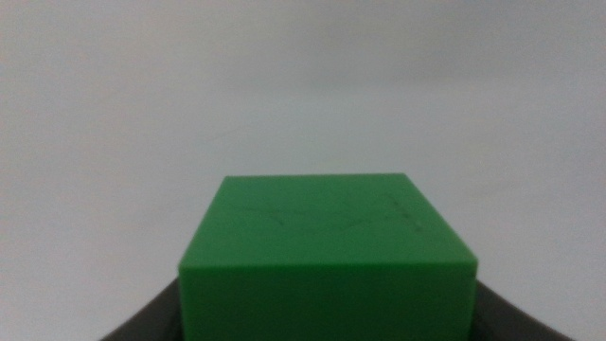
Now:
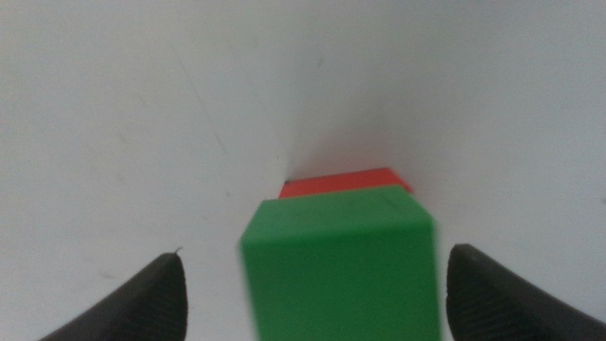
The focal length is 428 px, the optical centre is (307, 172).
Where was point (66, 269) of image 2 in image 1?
[415, 169]
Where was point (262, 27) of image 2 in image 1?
out of view
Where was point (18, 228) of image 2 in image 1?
[372, 125]
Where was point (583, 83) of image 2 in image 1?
out of view
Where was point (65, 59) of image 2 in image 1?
out of view
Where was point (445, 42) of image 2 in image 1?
out of view
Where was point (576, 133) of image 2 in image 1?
out of view
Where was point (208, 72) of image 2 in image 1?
out of view
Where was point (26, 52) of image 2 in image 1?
out of view
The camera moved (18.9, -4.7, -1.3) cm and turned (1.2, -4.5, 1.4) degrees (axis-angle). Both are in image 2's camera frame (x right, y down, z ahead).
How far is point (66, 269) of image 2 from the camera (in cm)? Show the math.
Match in image 1: (415, 169)
Lens distortion: small
Without the rotation = (415, 169) rotated by (-1.2, 4.5, -1.4) degrees = (452, 175)
Parallax in x = 452 - 66 = 386 px
Pixels from centre = 452 - 307 = 145 px
Depth = (focal length · move right - pixels from centre · move ahead) / parallax = (428 · 18.9 - 145 · (-1.3)) / 386 = (8089.2 - (-188.5)) / 386 = 8277.7 / 386 = 21.4 cm
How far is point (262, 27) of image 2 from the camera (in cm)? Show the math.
Match in image 1: out of view, so can't triangulate
Estimated depth ≈ 19.1 cm
